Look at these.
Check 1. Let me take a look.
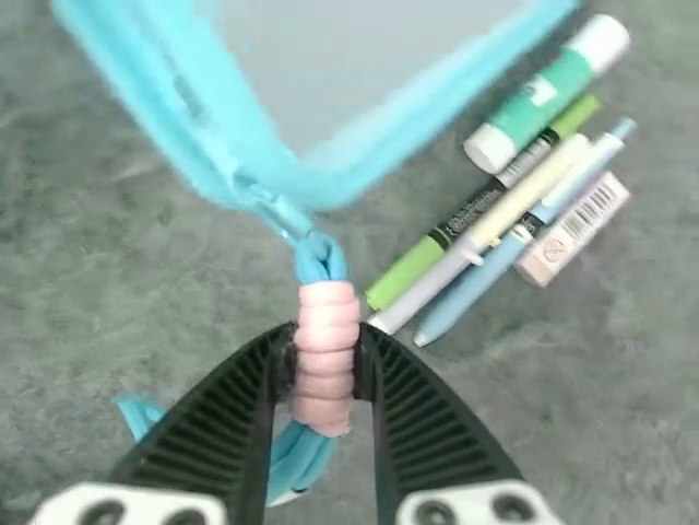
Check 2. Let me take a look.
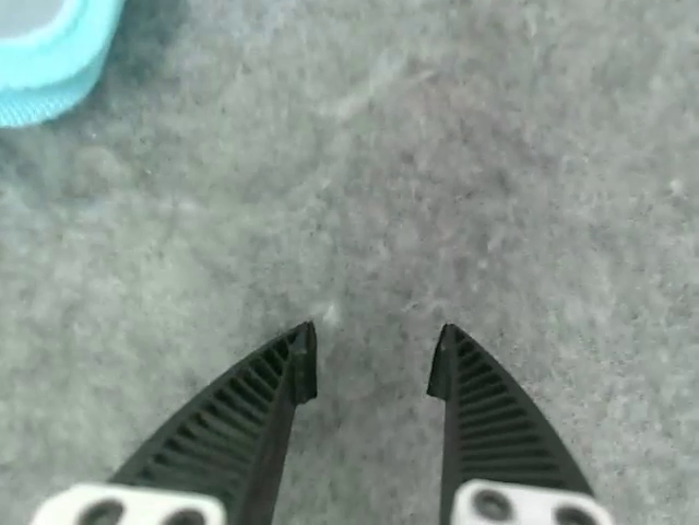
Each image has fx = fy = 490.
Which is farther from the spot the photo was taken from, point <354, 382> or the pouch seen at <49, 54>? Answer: Point <354, 382>
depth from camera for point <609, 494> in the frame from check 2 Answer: 14.2 cm
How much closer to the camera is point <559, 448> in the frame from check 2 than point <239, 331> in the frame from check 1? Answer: 13.6 cm
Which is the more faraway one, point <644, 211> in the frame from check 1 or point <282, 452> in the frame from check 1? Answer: Point <644, 211> in the frame from check 1
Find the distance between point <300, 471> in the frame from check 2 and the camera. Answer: 12.9 cm
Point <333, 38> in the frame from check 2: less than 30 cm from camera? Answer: Yes
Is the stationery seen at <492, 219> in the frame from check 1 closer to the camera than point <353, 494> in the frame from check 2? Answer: No
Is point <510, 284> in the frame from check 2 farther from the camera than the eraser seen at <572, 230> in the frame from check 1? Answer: No
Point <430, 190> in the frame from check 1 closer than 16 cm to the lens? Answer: No
